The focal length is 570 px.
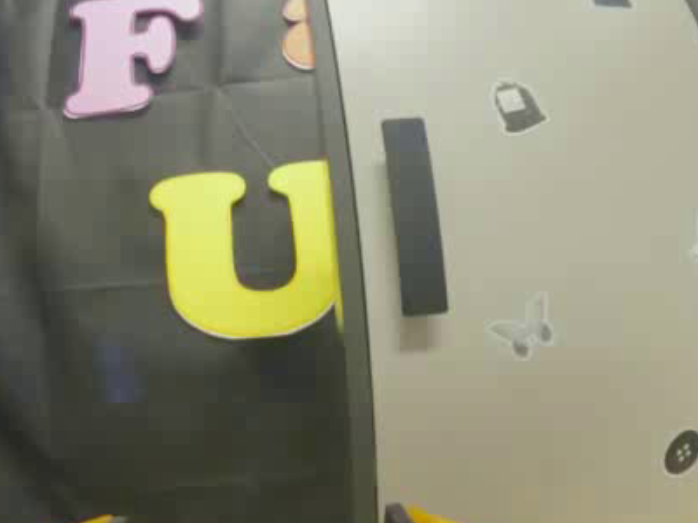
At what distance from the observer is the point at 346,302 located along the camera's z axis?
395 mm

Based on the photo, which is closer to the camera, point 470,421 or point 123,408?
point 470,421

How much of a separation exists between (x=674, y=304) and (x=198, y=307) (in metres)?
0.723

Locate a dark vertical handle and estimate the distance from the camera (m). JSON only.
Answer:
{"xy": [414, 215], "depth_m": 0.358}

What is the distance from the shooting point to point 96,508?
33.11 inches

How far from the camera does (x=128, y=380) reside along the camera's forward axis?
0.876 metres

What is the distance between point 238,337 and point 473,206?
60.2cm

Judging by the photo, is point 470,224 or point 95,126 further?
point 95,126

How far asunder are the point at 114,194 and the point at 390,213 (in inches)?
28.00

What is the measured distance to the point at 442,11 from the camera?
1.368 feet

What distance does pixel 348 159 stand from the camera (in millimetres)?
407

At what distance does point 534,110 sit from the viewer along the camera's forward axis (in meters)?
0.401

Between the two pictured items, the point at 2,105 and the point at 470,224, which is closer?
the point at 470,224

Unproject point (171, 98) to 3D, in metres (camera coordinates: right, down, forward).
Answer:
(-0.333, -0.359, 0.991)

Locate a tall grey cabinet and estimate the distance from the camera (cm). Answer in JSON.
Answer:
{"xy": [557, 250], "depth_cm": 38.8}

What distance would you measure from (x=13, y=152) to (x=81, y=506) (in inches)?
30.77

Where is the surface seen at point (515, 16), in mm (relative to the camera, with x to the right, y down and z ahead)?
(148, -230, 415)

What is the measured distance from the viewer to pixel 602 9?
1.374 ft

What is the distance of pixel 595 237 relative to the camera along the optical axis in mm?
391
